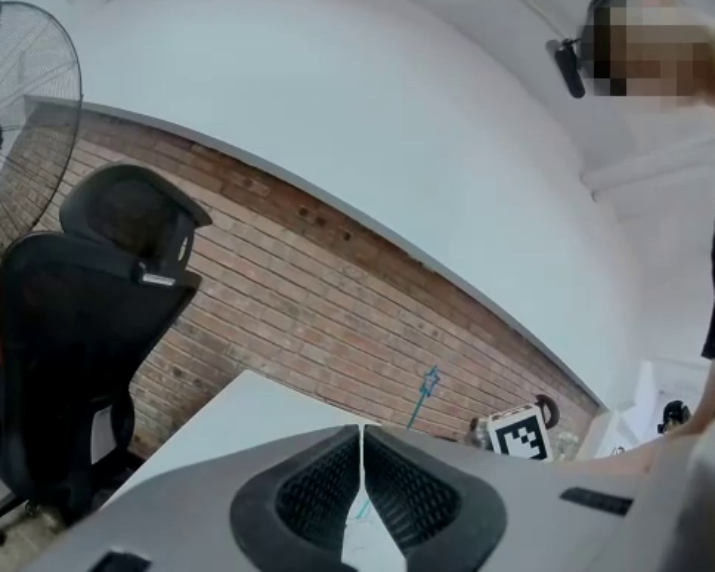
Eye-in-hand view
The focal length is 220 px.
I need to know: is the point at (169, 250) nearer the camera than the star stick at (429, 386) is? yes
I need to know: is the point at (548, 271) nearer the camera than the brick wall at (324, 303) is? no
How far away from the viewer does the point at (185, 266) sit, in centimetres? 41.5 centimetres
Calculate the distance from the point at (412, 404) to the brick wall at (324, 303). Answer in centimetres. 60.0 centimetres
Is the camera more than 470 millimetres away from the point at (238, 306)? yes
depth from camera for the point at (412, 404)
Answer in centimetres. 90.0 centimetres
